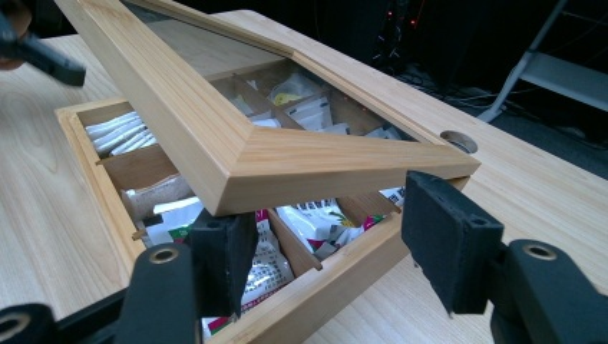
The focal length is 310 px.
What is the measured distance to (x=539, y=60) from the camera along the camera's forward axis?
166.9 centimetres

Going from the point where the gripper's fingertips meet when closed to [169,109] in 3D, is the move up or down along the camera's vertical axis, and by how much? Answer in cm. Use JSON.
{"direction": "up", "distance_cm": 2.4}

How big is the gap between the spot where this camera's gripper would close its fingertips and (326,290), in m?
0.08

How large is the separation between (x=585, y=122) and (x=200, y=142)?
241.3cm

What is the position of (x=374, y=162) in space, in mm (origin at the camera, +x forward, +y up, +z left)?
(128, 4, -29)

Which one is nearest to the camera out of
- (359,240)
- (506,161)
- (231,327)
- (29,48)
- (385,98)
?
(231,327)

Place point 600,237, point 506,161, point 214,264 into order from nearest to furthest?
1. point 214,264
2. point 600,237
3. point 506,161

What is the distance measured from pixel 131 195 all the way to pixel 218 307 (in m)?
0.17

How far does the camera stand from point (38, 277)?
21.6 centimetres

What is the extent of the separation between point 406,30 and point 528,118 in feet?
3.06

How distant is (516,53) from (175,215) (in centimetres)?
223.2

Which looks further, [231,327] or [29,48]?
[29,48]

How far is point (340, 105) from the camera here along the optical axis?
0.30m

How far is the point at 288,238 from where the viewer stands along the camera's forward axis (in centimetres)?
18.1

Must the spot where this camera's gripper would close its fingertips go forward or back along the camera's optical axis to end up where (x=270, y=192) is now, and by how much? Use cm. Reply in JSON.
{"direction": "back", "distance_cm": 2.9}

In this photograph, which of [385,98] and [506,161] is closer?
[506,161]

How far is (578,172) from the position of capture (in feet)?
1.29

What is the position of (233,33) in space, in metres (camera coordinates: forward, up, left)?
(0.314, 0.140, 0.071)

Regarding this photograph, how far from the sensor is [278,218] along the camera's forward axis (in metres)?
0.18

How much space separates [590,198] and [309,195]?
1.382 feet

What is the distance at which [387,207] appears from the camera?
0.21 meters

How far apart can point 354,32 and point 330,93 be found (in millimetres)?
1488

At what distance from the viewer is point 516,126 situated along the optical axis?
181.1 centimetres

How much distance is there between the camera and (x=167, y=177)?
0.780 ft

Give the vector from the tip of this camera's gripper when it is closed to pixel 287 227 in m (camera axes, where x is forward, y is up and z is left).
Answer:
(0.068, -0.025, 0.018)

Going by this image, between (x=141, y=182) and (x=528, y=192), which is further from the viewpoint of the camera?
(x=528, y=192)

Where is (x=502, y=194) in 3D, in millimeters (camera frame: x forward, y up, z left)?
(344, -25, -221)
